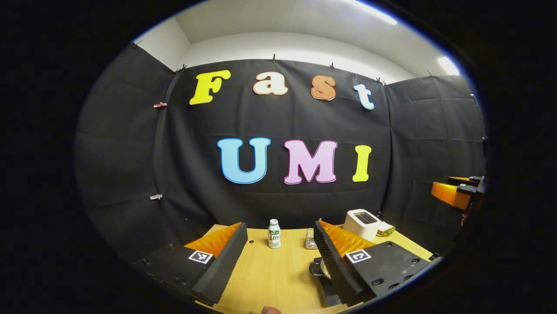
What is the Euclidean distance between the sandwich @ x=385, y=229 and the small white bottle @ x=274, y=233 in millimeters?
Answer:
The real-world distance between the sandwich @ x=385, y=229 and the small white bottle @ x=274, y=233 is approximately 615 mm.
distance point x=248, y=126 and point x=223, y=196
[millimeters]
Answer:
The Euclidean distance from point x=248, y=126 to point x=223, y=196 measures 529 mm.
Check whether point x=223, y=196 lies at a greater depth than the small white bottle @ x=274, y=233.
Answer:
yes
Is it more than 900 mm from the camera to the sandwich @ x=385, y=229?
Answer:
no
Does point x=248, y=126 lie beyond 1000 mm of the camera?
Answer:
no
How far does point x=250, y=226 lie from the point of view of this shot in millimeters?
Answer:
From the look of it, point x=250, y=226 is 837 mm from the camera.
